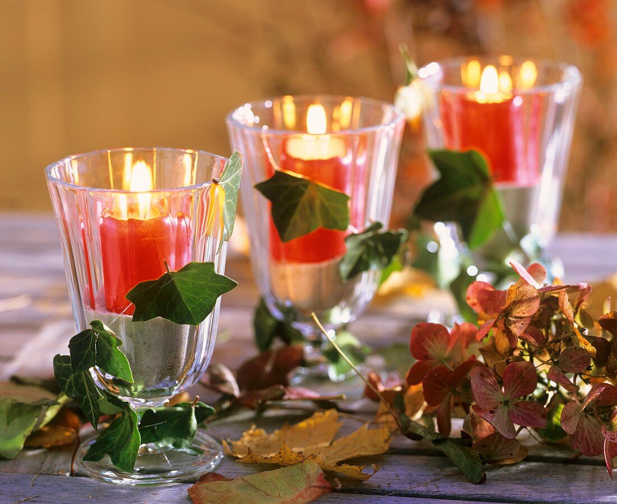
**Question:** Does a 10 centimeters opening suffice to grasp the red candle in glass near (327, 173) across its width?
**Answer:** yes

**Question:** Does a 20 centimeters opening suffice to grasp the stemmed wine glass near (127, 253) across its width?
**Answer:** yes

